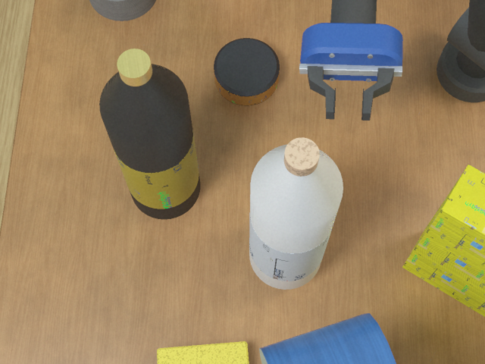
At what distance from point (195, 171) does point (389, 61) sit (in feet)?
0.969

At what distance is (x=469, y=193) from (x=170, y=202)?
34.5cm

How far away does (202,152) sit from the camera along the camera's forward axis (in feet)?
3.408

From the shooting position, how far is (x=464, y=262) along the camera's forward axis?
33.80 inches

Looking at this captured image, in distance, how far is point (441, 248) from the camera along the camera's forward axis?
86.4 centimetres

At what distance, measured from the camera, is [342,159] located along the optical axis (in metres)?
1.034

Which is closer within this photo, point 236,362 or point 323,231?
point 323,231

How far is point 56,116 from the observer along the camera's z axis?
3.470 ft

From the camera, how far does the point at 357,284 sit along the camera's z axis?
976 mm

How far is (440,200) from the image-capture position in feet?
3.327

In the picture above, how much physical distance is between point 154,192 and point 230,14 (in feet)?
1.051

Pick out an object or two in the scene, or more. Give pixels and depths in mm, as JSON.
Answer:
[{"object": "can", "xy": [246, 71], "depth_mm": 1041}]

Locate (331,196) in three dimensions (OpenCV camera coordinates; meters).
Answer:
(0.082, 0.014, 0.751)

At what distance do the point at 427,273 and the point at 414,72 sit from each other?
0.926 ft

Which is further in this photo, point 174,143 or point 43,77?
point 43,77

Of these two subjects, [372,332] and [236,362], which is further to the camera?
[236,362]

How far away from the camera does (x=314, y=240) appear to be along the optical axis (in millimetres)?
800

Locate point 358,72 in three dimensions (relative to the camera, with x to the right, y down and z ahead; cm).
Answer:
(10.6, -10.0, 74.1)
